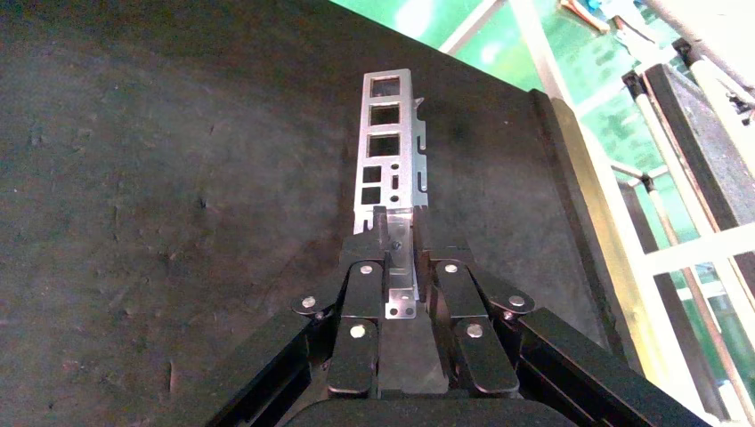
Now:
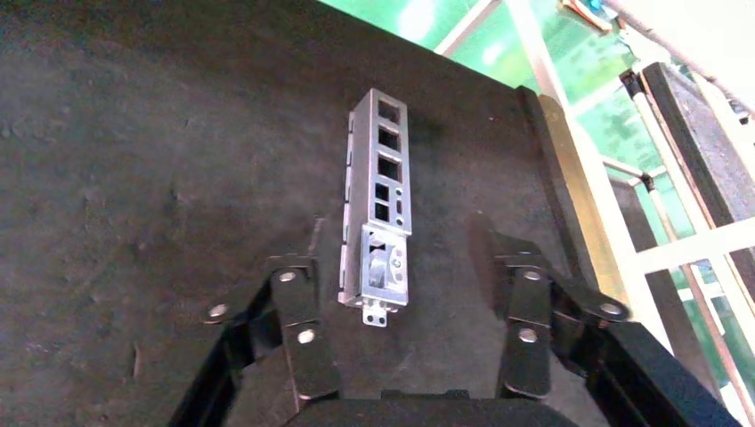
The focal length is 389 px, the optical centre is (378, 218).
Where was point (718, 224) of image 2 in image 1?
[721, 226]
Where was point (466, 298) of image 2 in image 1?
hidden
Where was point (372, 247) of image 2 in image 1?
moved
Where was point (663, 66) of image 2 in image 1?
[666, 67]
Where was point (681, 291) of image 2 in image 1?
[679, 291]
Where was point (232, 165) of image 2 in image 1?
[259, 172]
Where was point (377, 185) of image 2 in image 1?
moved
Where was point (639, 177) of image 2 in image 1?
[639, 178]
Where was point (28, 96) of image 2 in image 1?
[56, 103]
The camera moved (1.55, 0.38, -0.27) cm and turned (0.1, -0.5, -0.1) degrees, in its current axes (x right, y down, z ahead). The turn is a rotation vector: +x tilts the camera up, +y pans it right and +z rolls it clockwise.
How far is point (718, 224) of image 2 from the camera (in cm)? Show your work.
In image 1: (721, 226)
Lens distortion: small
Without the rotation = (721, 226) rotated by (-0.1, 0.5, 0.1) degrees = (727, 227)
Parallax in x = 727 - 718 = 9 px, too small to triangulate
Depth ≈ 75.7 cm
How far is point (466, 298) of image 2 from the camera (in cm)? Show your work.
In image 1: hidden, so can't triangulate
Depth ≈ 23.8 cm
